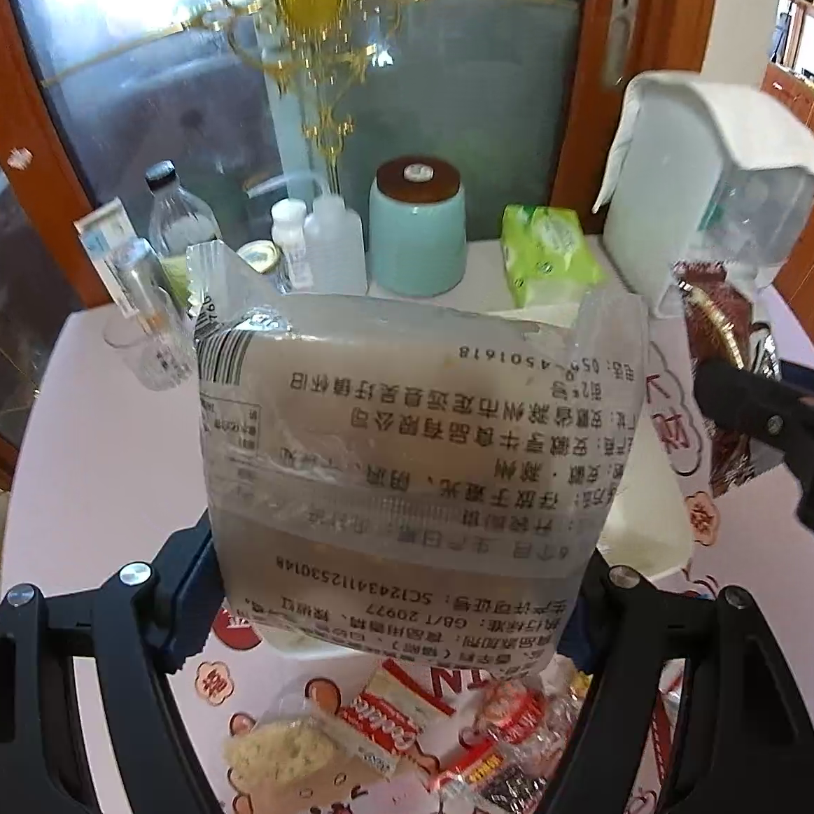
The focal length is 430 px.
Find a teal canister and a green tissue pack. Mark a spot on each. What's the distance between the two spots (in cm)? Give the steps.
Teal canister: at (417, 199), depth ≈ 38.7 cm
Green tissue pack: at (549, 262), depth ≈ 41.2 cm
Offset across the image ≈ 15.0 cm
Depth offset = 41.2 − 38.7 = 2.5 cm
Distance = √(offset across the image² + depth offset²) = √(15.0² + 2.5²) = 15.2 cm
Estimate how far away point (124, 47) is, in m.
0.277
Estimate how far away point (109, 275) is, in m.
0.441
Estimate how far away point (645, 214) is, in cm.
39.1
